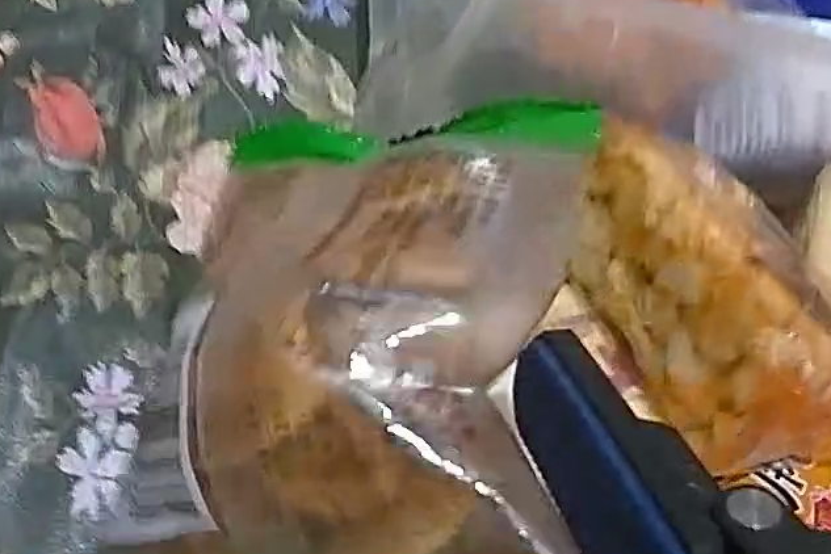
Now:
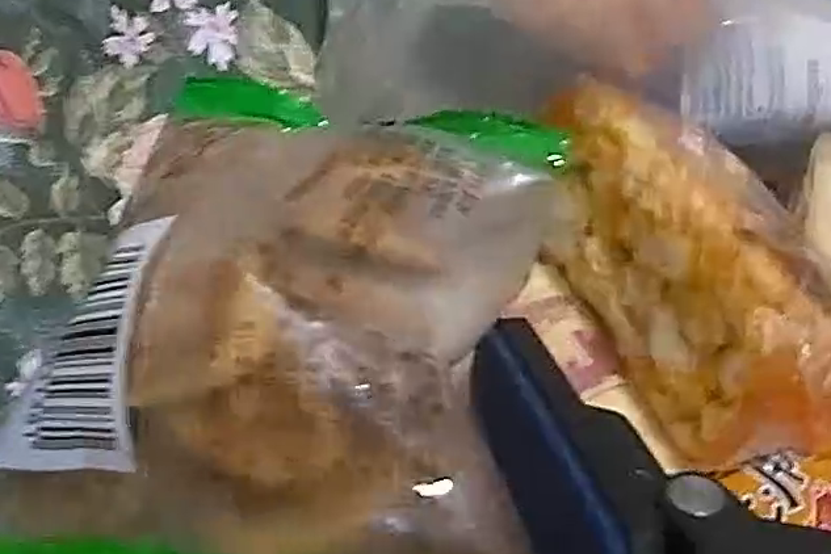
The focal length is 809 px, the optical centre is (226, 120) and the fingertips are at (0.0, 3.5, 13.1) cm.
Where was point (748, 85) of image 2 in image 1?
[759, 118]
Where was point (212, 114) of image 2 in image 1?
[268, 160]
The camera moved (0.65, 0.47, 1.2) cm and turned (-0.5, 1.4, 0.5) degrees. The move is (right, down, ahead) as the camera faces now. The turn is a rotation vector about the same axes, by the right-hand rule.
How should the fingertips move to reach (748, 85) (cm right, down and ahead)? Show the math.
In image 1: (759, 118)
Lens distortion: too large to triangulate
Depth ≈ 14.4 cm
Right of the camera ≈ 10.9 cm
Down from the camera ≈ -0.7 cm
From the fingertips = (right, down, depth) - fingertips = (10.9, -0.7, 14.4) - (0.0, 3.5, 13.1) = (10.9, -4.2, 1.3) cm
Between the fingers? no
